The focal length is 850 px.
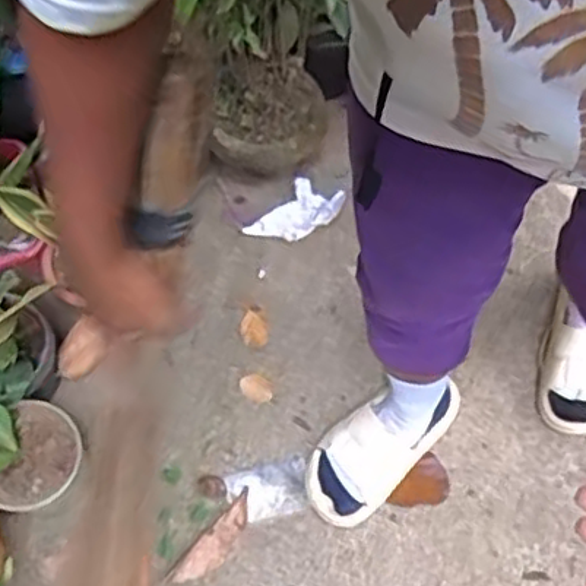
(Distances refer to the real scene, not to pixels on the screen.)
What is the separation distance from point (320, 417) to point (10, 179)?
0.49m

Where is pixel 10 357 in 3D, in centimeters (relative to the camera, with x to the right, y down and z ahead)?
(-33.1, 7.5, 100.5)

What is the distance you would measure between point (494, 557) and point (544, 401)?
0.673 feet

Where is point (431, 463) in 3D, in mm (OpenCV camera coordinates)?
(177, 218, 1078)

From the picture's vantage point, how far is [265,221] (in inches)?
47.80

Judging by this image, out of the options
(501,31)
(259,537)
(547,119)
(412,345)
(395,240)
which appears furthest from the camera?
(259,537)

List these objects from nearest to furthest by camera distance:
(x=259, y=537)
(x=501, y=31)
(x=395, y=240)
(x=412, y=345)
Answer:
(x=501, y=31)
(x=395, y=240)
(x=412, y=345)
(x=259, y=537)

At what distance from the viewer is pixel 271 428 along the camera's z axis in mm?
1105

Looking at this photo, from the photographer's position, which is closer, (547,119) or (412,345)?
(547,119)

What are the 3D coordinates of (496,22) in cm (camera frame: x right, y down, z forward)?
(6.7, -8.9, 27.4)

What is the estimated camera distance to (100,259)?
0.50 meters

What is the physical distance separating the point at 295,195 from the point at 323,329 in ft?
0.69

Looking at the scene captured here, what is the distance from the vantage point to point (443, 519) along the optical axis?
1055 millimetres

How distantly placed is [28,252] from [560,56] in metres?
0.93

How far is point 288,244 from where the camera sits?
120.7 cm

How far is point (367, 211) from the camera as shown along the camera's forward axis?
58.7 cm

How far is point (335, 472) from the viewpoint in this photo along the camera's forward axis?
1.04 metres

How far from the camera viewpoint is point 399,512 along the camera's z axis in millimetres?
1059

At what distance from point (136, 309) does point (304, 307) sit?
2.130 ft

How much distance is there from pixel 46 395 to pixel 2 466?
0.14 m

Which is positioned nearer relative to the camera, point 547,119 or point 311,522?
point 547,119

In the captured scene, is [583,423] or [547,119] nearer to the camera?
[547,119]

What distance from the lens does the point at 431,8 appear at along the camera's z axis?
27.5cm
